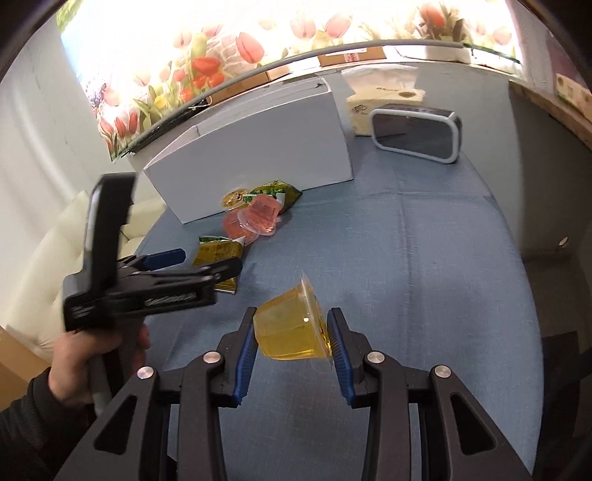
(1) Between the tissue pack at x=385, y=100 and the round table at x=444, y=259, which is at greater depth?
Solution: tissue pack
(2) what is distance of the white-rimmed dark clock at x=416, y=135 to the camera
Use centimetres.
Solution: 24.6
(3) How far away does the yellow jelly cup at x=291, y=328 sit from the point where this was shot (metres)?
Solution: 0.098
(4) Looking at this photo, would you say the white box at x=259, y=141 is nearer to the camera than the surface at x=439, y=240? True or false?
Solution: False
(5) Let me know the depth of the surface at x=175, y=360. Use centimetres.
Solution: 18.5
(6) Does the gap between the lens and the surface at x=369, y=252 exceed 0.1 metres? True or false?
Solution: True
